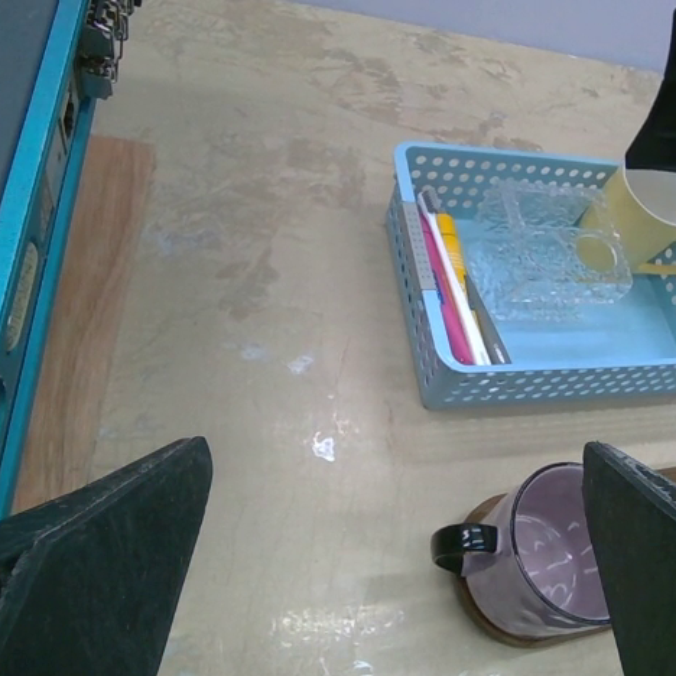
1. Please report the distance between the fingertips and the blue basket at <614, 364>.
around 0.344 m
